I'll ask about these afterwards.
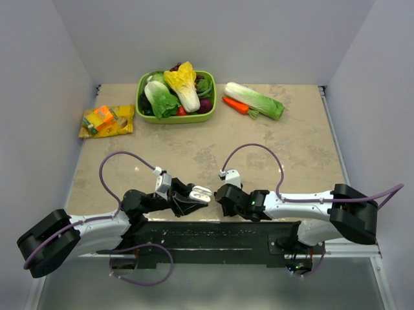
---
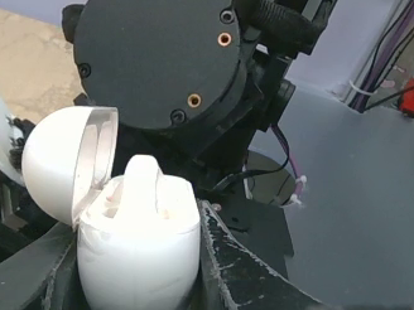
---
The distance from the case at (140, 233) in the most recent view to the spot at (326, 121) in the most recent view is 25.6 inches.
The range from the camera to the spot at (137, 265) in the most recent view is 3.5 inches.
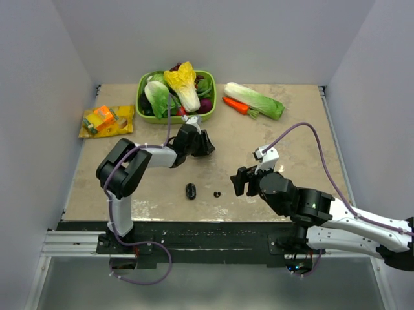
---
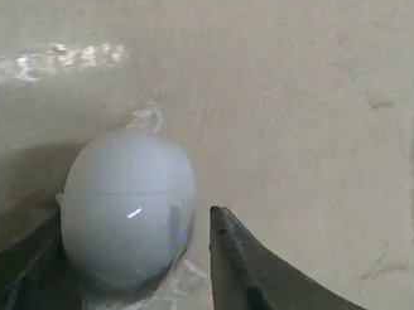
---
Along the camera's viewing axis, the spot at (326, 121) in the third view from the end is 27.9 inches out.
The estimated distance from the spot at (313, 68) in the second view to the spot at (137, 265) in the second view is 28.9 inches.
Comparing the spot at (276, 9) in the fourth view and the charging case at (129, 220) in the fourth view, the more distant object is the spot at (276, 9) in the fourth view.
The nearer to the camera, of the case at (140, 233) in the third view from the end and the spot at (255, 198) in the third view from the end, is the case at (140, 233) in the third view from the end.
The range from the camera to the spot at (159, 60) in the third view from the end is 6.2 inches.
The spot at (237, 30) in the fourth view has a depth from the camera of 7.2 inches.
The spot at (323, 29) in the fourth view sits 8.3 inches from the camera.
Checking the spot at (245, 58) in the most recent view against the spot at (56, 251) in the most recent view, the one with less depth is the spot at (56, 251) in the most recent view.
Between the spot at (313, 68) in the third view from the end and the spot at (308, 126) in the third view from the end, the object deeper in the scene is the spot at (313, 68) in the third view from the end.
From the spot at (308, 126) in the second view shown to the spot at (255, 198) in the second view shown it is 8.3 inches.
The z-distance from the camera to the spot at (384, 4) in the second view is 28.5 inches.
